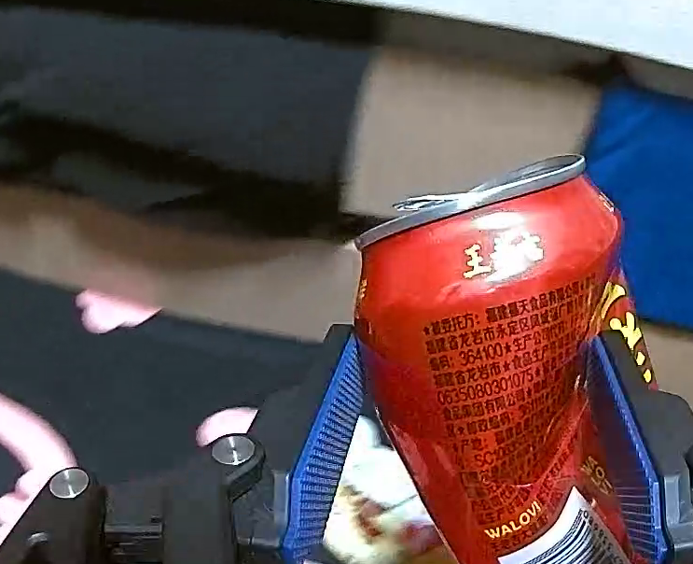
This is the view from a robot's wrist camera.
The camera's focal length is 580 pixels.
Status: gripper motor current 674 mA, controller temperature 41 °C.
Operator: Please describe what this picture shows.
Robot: A gripper with blue ribbed pads holds a tilted, dented red drink can bearing Chinese text, above a blurred background with dark, beige, pink and blue areas.
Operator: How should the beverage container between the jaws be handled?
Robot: Grip gently to avoid crushing it further.
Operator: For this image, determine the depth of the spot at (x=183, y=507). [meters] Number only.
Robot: 0.072
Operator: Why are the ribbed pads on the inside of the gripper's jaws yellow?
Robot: The ribbed pads on the jaws are blue, not yellow.
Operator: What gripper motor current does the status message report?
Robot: The reported gripper motor current is 674 mA.
